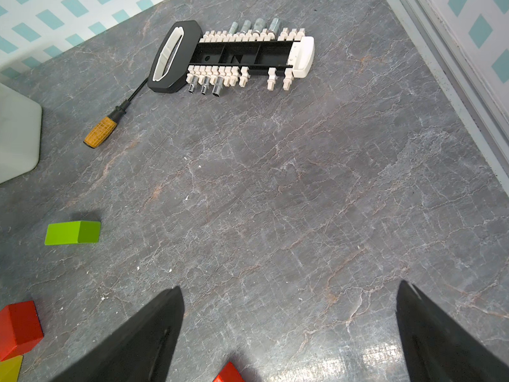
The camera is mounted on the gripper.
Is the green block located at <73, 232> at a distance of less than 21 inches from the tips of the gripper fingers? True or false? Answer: True.
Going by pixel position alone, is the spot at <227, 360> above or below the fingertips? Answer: Below.
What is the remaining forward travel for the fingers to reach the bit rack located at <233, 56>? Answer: About 12.5 inches.
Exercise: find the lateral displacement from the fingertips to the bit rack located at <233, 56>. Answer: 3.1 inches left.
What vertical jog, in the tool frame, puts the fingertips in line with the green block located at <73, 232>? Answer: 4.2 inches down.
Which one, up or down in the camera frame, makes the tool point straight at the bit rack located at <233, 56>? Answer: Up.
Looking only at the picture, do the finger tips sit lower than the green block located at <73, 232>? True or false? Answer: True.
